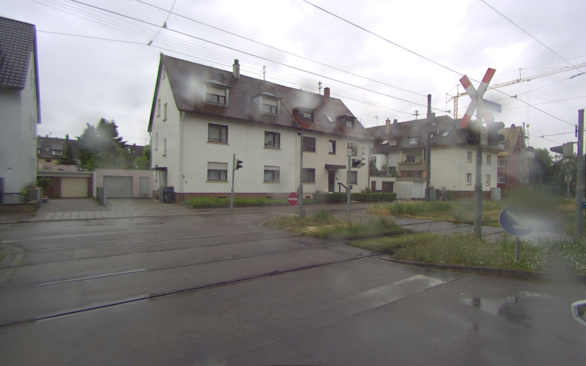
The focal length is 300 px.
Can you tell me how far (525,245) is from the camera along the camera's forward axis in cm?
687

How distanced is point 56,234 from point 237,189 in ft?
51.3

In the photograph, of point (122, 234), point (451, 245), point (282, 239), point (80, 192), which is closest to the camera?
point (451, 245)

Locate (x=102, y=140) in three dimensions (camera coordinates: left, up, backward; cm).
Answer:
(4132, 915, -6425)

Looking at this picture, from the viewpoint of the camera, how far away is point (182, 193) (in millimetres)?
21127

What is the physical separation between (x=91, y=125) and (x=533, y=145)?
88232mm

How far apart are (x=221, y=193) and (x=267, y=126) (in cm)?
668

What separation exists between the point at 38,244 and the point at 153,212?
24.6 feet

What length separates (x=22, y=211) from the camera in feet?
45.1

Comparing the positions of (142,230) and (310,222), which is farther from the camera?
(310,222)

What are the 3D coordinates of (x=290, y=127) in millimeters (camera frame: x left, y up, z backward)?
(441, 4900, -26588)

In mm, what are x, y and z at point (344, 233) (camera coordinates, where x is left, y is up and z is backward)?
(-1415, -1330, -8569)

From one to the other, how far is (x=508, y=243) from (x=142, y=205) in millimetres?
17207

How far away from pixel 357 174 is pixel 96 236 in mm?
26624

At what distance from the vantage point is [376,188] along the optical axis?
104ft

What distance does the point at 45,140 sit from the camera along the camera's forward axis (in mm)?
78961

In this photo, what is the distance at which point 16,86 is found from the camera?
1568 centimetres

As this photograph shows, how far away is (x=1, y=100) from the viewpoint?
15.6 metres

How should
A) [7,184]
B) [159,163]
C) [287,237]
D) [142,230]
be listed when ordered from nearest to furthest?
[142,230] < [287,237] < [7,184] < [159,163]

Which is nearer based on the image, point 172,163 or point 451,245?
point 451,245

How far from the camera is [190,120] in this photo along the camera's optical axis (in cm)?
2138

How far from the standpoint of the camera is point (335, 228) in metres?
8.95

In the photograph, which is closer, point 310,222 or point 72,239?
point 72,239
